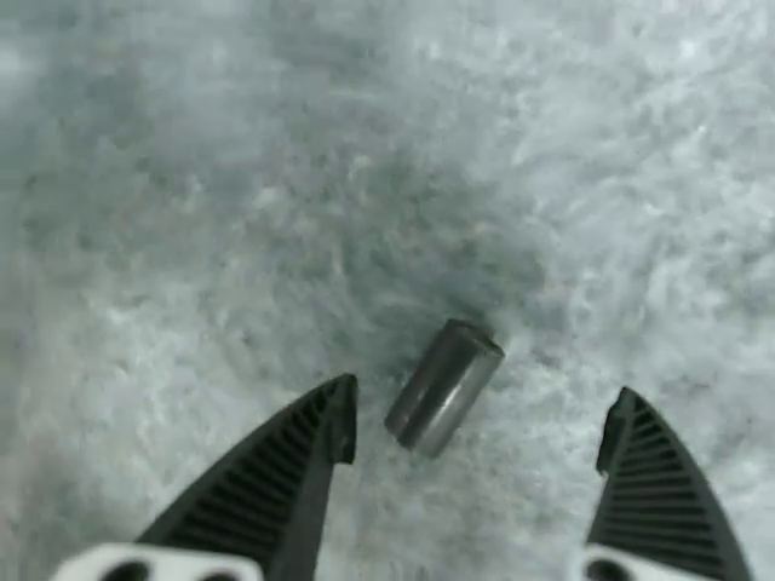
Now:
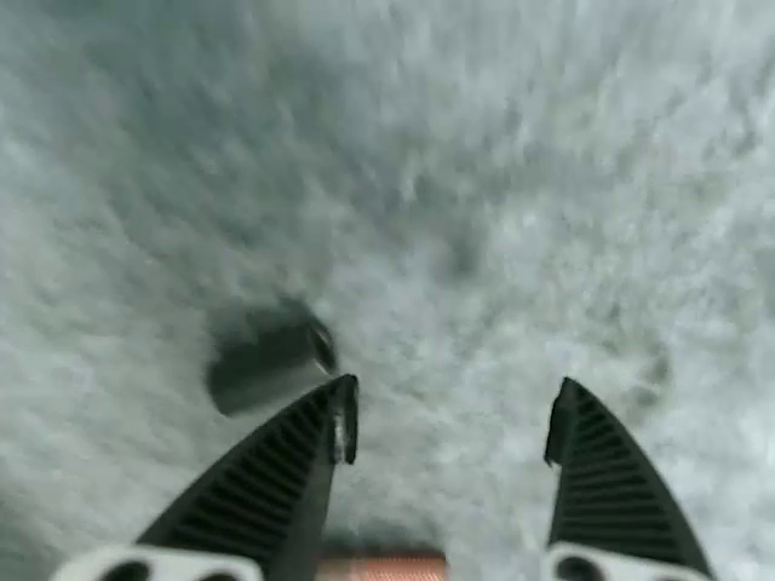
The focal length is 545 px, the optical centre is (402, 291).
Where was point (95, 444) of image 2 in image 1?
hidden
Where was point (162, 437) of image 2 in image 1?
hidden
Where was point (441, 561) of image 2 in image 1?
out of view
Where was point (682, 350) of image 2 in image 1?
out of view
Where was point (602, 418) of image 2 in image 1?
on the gripper
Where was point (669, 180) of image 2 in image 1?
out of view
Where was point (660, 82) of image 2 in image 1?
out of view
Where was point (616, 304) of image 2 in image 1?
out of view
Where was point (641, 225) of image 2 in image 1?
out of view
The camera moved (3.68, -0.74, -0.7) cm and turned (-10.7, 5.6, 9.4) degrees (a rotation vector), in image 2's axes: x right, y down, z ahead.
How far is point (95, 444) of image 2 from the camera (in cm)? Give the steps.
In image 1: hidden, so can't triangulate
Depth by eye ≈ 18.7 cm
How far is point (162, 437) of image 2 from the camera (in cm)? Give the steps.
In image 1: hidden, so can't triangulate
Depth by eye ≈ 18.3 cm
